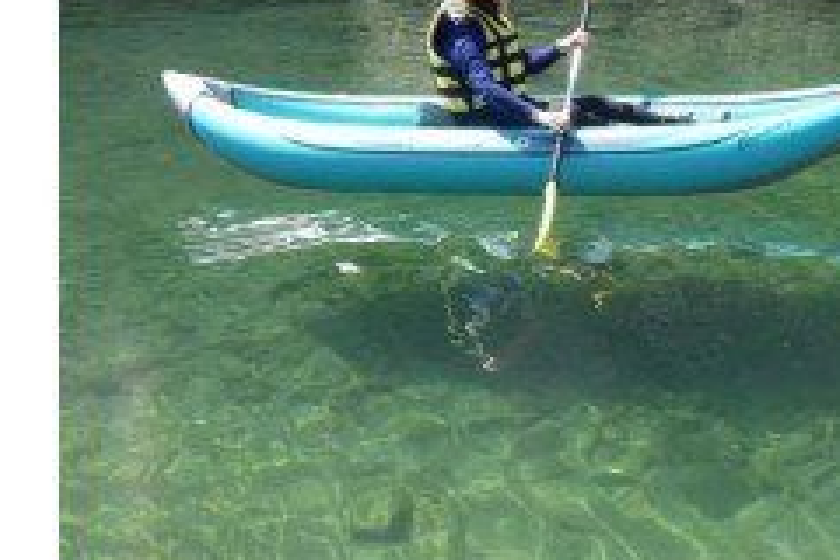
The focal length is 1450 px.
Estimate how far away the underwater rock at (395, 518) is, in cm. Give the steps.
Endpoints: (354, 540), (411, 494)
Physical size ~ 20.9 cm
Apparent size = sqrt((411 - 354)**2 + (540 - 494)**2) = 73 px
Distance = focal length * physical size / apparent size = 1450 * 20.9 / 73 = 415.1 cm
